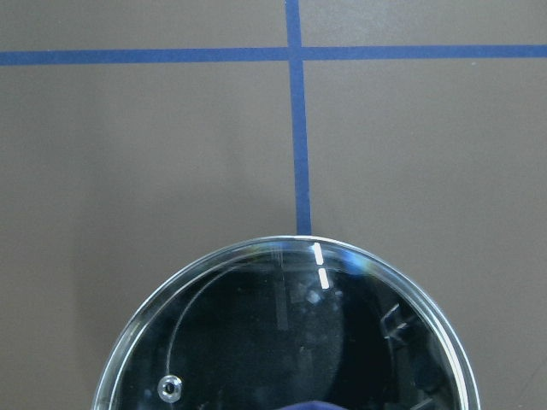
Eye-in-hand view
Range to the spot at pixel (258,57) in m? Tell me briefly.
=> The spot at pixel (258,57) sits about 0.283 m away.
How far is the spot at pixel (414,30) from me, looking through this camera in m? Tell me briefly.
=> 0.292 m or so.
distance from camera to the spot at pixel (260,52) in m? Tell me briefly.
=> Depth: 0.284 m.
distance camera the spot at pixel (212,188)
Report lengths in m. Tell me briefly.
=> About 0.274 m.
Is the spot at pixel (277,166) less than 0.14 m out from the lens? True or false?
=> false
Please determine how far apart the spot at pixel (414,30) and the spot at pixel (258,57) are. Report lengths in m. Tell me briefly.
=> My estimate is 0.117 m.
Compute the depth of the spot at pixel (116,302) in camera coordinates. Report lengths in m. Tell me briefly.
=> About 0.264 m.
